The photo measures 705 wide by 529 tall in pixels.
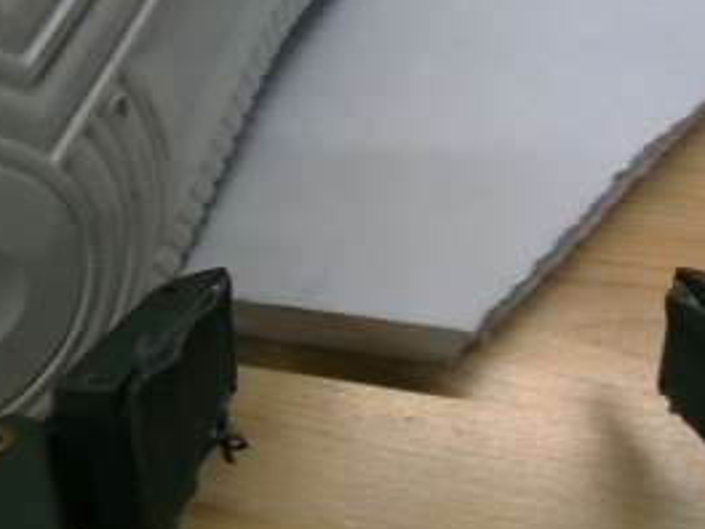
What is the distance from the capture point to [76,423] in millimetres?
63

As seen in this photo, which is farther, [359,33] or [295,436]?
[359,33]

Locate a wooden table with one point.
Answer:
[474, 482]

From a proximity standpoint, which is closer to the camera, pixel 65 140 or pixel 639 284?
pixel 65 140

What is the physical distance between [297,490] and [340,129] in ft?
0.257

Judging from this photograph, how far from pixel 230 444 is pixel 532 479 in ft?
0.195

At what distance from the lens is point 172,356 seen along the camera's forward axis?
7.1cm

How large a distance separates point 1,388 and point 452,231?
0.261ft

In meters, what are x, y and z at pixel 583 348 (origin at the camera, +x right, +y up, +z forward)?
(0.049, -0.018, 0.120)

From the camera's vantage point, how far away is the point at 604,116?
12.7cm

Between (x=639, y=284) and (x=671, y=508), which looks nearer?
(x=671, y=508)

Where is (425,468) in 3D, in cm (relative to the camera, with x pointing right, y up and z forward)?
(1.4, -4.0, 11.2)

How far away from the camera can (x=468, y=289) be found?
0.359ft

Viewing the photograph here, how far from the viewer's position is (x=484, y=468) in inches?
4.34

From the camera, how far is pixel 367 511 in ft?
0.358

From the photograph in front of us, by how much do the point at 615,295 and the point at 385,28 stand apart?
3.49 inches

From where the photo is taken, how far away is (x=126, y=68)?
86 mm

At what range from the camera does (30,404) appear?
0.284 feet
